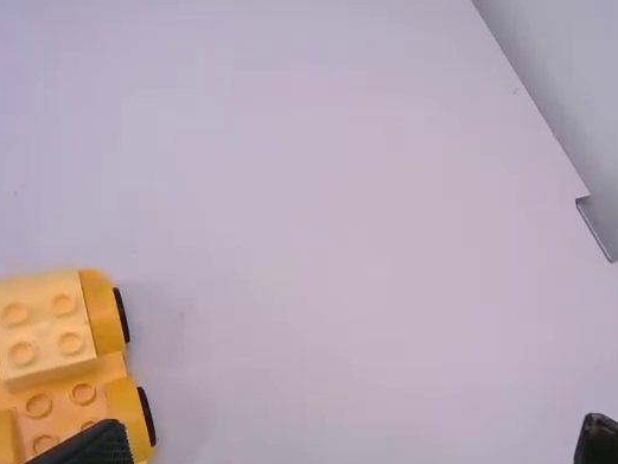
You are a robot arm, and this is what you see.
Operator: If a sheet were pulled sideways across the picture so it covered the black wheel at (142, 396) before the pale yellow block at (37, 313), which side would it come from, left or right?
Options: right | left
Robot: right
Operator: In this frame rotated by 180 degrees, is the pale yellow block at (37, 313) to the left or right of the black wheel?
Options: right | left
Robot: right
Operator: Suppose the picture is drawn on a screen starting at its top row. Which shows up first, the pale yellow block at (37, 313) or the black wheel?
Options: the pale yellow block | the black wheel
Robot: the pale yellow block
